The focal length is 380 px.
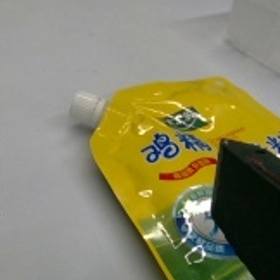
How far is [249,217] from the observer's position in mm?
93

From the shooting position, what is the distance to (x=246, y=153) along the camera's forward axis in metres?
0.099

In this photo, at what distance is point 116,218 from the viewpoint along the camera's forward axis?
0.818ft

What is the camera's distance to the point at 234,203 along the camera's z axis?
9.8cm

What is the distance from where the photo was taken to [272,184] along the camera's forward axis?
8.6 centimetres
